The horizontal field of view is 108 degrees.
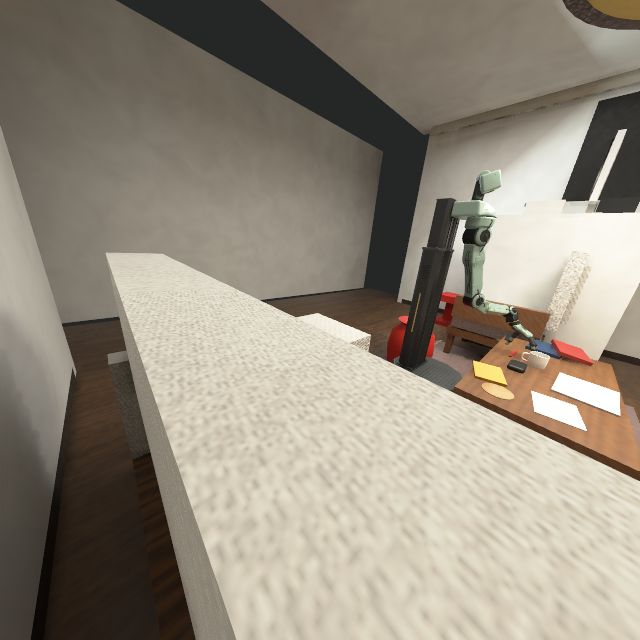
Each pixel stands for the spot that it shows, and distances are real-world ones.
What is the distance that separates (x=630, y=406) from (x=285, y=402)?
322.9 centimetres

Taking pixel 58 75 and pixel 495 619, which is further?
pixel 58 75

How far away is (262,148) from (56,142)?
228.8cm

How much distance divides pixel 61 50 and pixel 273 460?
3.98 metres

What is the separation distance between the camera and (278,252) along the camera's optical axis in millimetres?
4200

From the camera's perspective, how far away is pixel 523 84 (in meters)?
2.78

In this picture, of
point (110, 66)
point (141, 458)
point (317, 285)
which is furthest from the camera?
point (317, 285)

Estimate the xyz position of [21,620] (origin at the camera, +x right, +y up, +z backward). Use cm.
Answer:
(-74.9, -75.4, -57.5)

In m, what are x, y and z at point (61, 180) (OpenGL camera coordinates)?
(-2.608, 1.408, -2.312)

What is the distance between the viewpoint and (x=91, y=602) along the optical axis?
715 millimetres

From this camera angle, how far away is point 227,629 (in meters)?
0.07

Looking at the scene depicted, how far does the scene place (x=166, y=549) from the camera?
2.431 feet

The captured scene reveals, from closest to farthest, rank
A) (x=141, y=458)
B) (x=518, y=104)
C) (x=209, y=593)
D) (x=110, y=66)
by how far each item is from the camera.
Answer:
1. (x=209, y=593)
2. (x=141, y=458)
3. (x=110, y=66)
4. (x=518, y=104)

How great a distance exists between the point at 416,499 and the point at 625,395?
348.1 centimetres

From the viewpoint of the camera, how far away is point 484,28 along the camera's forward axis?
6.992 feet

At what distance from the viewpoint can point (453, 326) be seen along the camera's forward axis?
8.340 ft

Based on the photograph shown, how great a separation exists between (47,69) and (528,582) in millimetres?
4001

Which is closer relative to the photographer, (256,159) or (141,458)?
(141,458)

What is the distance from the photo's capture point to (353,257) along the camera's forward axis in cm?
562.9

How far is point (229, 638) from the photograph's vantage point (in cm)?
7.0

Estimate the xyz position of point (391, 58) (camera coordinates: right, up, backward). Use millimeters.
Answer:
(799, 2922, -2560)

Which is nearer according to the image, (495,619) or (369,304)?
(495,619)

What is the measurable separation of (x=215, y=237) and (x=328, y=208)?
2.38 meters
